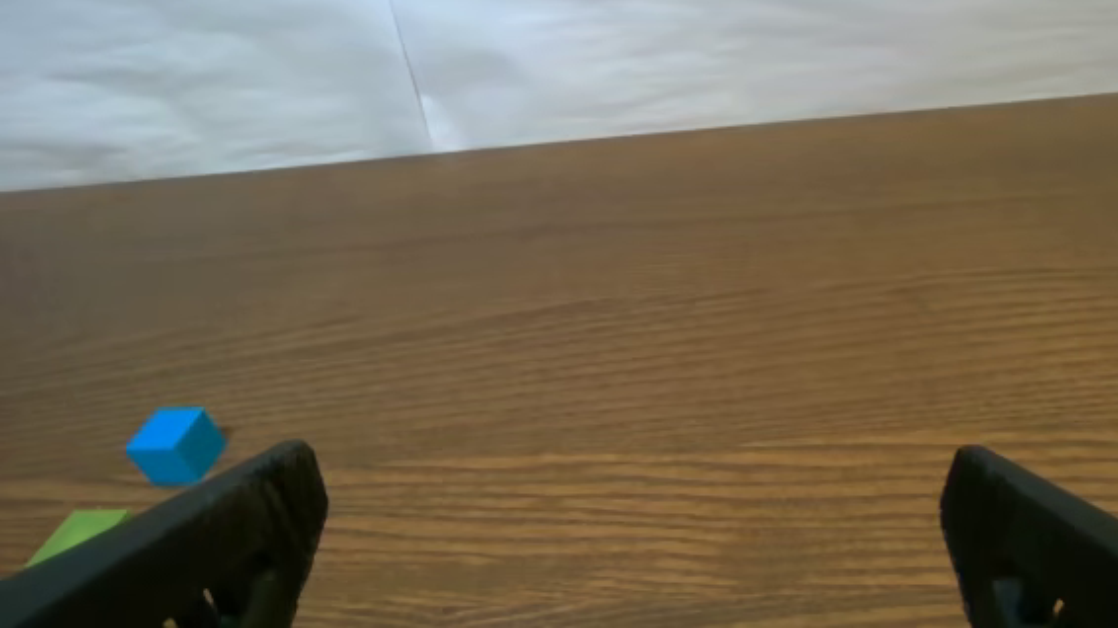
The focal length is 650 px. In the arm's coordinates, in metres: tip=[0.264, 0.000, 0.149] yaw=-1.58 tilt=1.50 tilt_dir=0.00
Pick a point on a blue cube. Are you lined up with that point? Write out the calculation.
Blue cube: at (178, 441)
Spot straight below the gripper: below the picture
Offset right in the picture ≈ -0.240 m
Offset up in the picture ≈ 0.149 m
Picture right, in the arm's axes = (cos(yaw), sin(yaw)) = (cos(-1.58), sin(-1.58)) = (-0.009, -1.000)
Picture up, in the arm's axes = (-sin(yaw), cos(yaw)) = (1.000, -0.009)
Move = offset right × picture right + offset up × picture up = -0.240 × (-0.009, -1.000) + 0.149 × (1.000, -0.009) = (0.151, 0.239) m
Goal = tip + move = (0.264, 0.000) + (0.151, 0.239) = (0.415, 0.239) m
Distance to move = √(0.151² + 0.239²) = 0.283 m
Lined up (within 0.02 m)? 0.283 ≥ 0.02, so no
